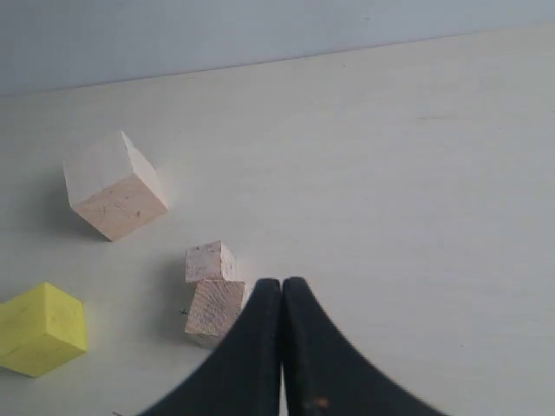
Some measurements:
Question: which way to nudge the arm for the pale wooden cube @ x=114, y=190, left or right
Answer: The pale wooden cube @ x=114, y=190 lies to the gripper's left.

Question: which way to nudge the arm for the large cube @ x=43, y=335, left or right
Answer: The large cube @ x=43, y=335 lies to the gripper's left.

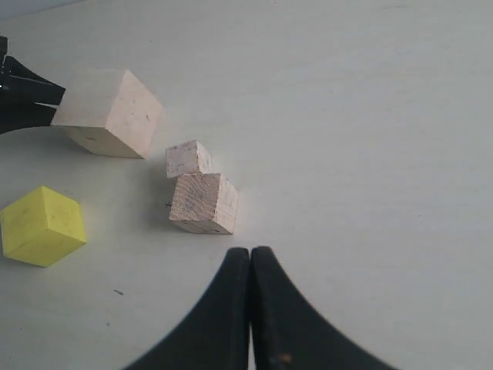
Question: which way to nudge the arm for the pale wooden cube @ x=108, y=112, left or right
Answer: The pale wooden cube @ x=108, y=112 lies to the gripper's left.

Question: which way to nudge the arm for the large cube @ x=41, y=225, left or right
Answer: The large cube @ x=41, y=225 lies to the gripper's left.

